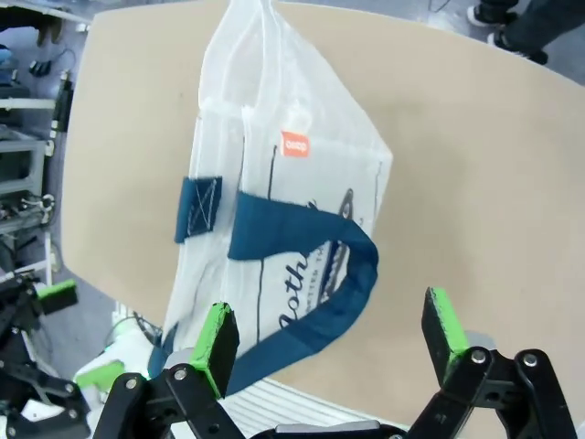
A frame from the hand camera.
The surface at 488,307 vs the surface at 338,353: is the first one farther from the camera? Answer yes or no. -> no
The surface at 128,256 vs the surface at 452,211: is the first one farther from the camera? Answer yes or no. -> yes
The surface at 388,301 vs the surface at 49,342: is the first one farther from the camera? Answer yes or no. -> no
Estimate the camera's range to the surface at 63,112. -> 68.0 in from the camera.
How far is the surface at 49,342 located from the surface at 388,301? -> My estimate is 115.8 in.
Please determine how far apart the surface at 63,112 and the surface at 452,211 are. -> Close to 91.2 in.
